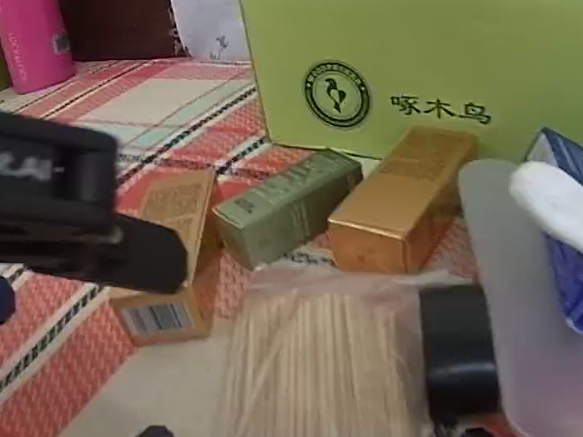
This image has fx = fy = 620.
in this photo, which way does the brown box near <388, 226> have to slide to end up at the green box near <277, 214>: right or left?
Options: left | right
left

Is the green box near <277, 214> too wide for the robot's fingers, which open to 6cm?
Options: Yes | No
No

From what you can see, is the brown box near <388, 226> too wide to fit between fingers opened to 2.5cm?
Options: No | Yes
Yes

